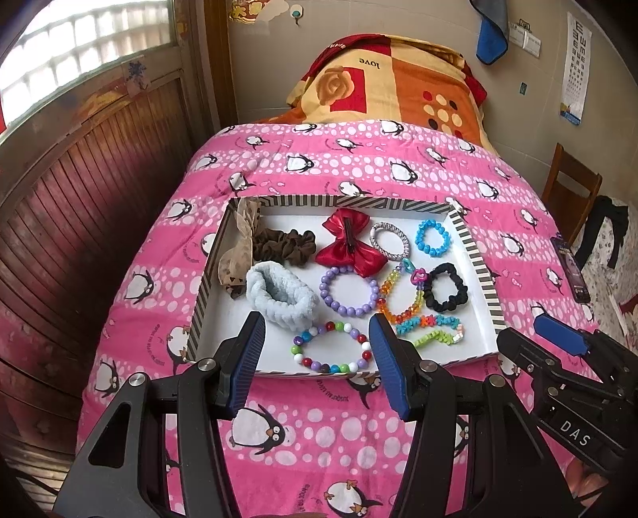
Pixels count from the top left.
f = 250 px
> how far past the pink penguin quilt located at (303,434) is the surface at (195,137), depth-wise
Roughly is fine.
17 in
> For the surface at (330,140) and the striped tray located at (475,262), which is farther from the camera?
The surface at (330,140)
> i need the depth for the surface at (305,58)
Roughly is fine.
23 in
